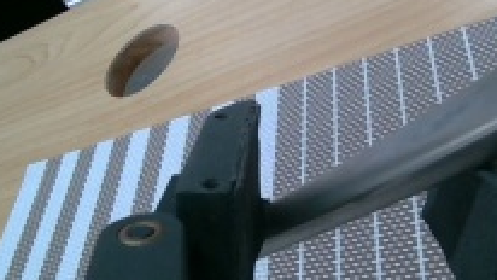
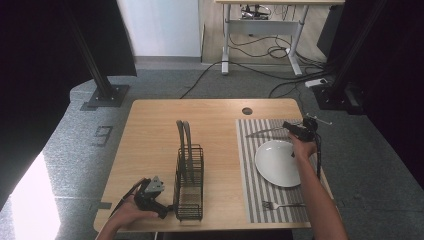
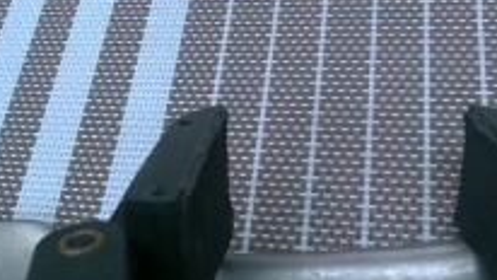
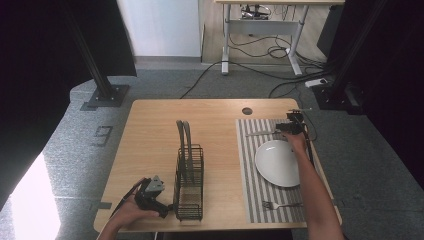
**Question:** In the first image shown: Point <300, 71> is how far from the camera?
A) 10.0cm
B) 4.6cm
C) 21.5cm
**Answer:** C

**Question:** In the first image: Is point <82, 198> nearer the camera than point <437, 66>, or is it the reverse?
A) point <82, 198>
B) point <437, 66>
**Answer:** B

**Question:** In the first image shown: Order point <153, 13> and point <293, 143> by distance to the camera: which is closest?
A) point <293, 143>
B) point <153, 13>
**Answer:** A

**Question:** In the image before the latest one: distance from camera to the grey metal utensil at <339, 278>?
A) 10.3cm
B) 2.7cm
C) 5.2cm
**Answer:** A

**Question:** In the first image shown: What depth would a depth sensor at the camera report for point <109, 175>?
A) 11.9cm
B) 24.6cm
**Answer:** B

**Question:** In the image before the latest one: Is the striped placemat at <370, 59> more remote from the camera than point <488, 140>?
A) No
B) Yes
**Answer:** B

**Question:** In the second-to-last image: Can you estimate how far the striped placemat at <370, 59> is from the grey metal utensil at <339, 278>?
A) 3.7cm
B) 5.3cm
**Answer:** B

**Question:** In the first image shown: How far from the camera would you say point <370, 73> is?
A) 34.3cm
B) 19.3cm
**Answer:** B

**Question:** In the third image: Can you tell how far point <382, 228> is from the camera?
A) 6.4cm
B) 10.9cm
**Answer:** B

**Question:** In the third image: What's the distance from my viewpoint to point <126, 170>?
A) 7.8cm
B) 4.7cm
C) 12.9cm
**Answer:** C

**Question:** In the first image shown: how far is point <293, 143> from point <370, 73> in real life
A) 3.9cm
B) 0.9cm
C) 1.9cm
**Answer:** A

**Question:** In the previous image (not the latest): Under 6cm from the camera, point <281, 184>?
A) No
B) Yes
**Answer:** A

